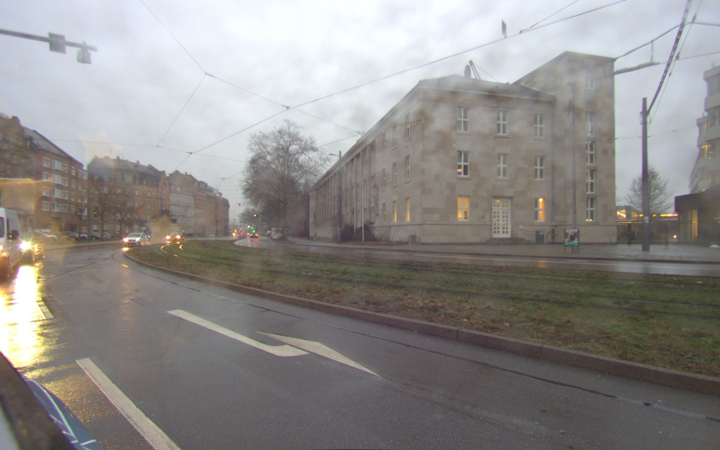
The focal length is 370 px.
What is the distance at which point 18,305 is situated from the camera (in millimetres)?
7717

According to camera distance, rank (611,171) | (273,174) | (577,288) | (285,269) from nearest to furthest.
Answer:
(577,288) < (285,269) < (611,171) < (273,174)

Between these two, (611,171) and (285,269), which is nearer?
(285,269)

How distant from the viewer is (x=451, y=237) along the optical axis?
96.8 feet

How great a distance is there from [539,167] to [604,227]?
7.18 m

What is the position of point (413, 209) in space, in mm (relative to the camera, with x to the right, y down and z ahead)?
(4826, -1168, 30688)

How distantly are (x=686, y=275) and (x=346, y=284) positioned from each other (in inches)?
381

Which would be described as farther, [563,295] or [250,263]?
[250,263]

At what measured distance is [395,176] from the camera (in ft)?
117

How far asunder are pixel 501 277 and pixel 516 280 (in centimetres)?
73

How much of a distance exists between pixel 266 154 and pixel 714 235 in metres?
52.0

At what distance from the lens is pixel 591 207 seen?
3136 cm

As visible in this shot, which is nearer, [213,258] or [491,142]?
[213,258]

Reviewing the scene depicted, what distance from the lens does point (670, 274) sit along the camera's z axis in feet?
35.9

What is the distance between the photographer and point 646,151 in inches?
871

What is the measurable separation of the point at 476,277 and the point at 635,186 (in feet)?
249

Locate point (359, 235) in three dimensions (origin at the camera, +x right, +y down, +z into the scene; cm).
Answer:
(52, 114, 3679)

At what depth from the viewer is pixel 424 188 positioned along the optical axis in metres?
29.1

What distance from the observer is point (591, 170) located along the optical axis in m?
31.6

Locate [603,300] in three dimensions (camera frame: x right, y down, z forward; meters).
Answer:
(4.74, 1.42, 7.13)

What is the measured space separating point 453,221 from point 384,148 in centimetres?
1295

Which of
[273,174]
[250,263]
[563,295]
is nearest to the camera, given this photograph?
[563,295]

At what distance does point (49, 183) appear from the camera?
71.5 m
